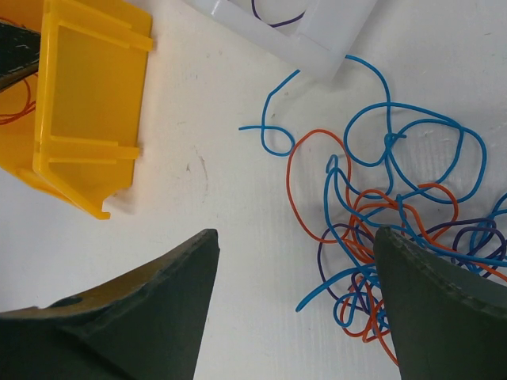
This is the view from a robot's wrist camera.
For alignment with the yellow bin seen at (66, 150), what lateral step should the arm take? 16.1 centimetres left, more or less.
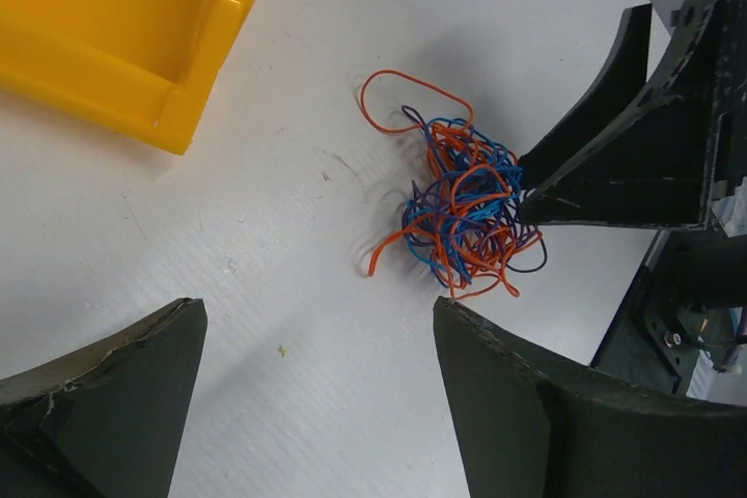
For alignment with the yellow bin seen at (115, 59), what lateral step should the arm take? 7.5 centimetres left, more or less.
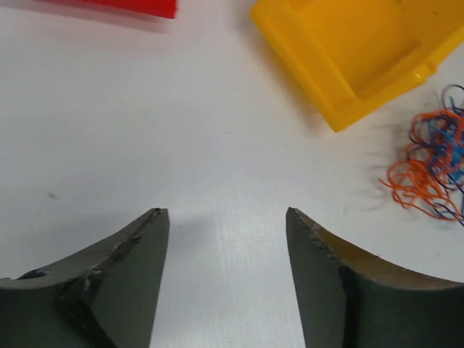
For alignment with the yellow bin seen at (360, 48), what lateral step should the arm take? 13.1 centimetres right, more or less.
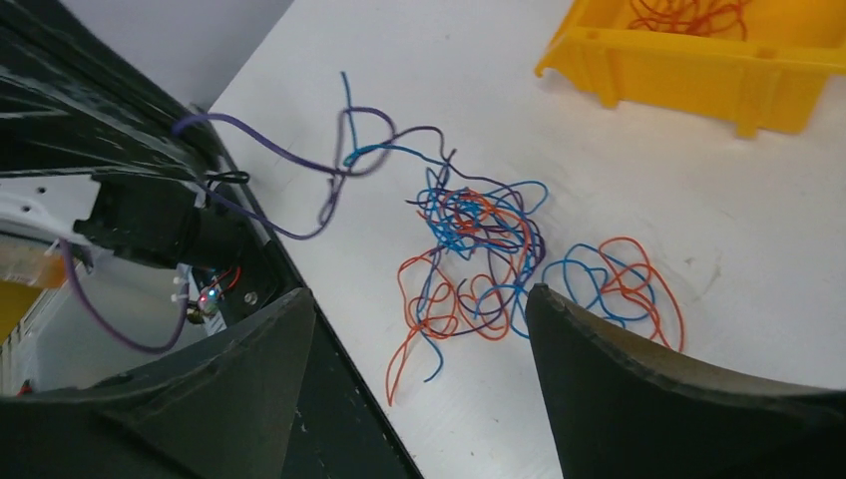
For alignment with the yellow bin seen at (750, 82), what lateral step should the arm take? 17.1 centimetres right, more or less.
